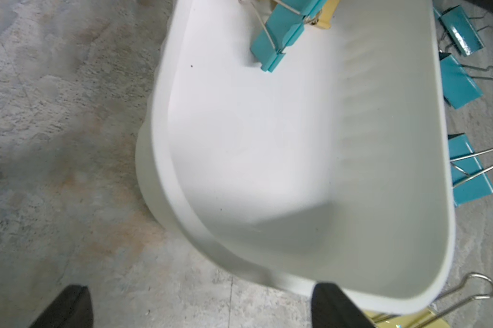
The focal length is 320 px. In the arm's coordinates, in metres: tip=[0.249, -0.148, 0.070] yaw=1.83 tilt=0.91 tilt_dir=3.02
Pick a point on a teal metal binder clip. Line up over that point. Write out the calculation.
Teal metal binder clip: pixel (461, 90)
Spot straight below the gripper: (142, 280)
Error right in the image ~ 0.310 m
Error up in the image ~ 0.147 m
Image right, in the arm's axes = (cos(yaw), sin(yaw)) = (cos(1.83), sin(1.83)) = (-0.256, 0.967)
Image up, in the arm's axes = (-sin(yaw), cos(yaw)) = (-0.967, -0.256)
Move = error right * image right + error up * image up = 0.310 * (-0.256, 0.967) + 0.147 * (-0.967, -0.256) = (-0.222, 0.262) m
New position = tip + move = (0.249, -0.148) + (-0.222, 0.262) = (0.027, 0.114) m
Length of the move = sqrt((-0.222)**2 + 0.262**2) = 0.343 m
Lined up before moving (within 0.02 m)? 0.343 >= 0.02, so no
